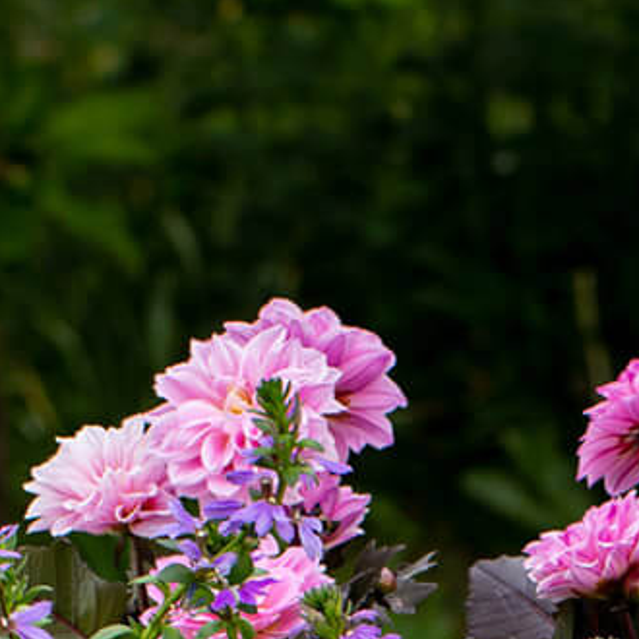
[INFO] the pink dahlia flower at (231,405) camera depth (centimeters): 219.9
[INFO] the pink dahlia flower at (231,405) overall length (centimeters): 8.0
